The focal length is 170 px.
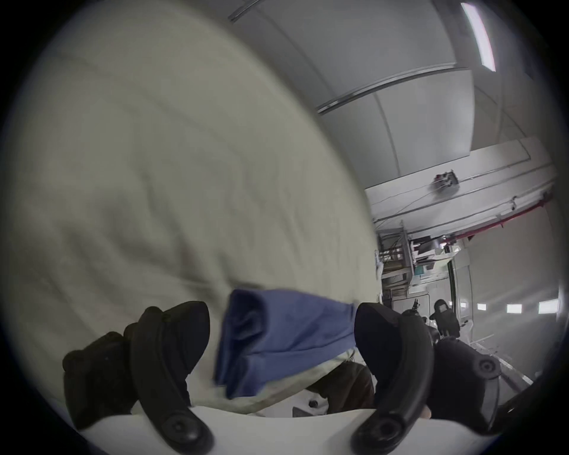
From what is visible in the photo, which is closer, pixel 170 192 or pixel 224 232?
pixel 170 192

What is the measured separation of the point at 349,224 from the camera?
574mm

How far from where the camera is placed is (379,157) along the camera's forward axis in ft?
4.885

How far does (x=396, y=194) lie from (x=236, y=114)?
2592 millimetres

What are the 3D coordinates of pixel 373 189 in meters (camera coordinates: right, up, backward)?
(1.522, 0.669, -2.570)

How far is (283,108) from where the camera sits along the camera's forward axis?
16.58 inches

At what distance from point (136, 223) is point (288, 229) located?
0.727 ft

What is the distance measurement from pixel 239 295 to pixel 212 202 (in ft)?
0.365

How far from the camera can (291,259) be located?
0.271 m

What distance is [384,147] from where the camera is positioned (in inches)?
53.77

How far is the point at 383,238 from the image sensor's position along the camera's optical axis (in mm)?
2324

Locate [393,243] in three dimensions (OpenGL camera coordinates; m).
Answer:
(1.744, -0.238, -2.345)

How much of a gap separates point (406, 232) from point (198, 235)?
8.969 feet

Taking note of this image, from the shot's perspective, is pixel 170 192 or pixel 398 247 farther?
pixel 398 247

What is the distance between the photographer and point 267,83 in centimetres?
39.7

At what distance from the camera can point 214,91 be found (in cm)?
21.8

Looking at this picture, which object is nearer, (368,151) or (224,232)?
(224,232)

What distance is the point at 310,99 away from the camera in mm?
1058

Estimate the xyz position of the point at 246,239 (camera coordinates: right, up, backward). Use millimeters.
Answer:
(-49, -15, -211)

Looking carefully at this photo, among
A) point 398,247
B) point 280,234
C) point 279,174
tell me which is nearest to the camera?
point 280,234

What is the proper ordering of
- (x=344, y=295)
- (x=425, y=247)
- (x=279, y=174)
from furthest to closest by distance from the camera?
(x=425, y=247) > (x=344, y=295) > (x=279, y=174)

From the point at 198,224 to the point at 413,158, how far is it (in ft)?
6.934

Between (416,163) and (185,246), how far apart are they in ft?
7.269
